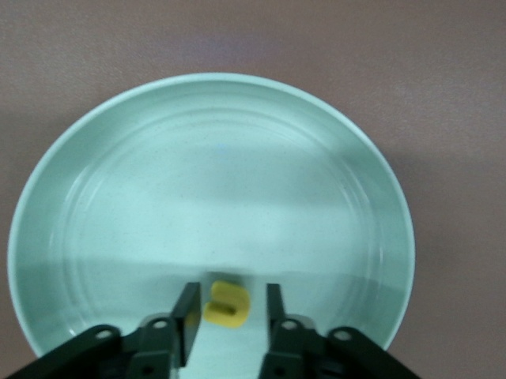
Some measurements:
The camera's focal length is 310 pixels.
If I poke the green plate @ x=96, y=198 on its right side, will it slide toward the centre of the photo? No.
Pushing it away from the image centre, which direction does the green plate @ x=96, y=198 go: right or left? Left.
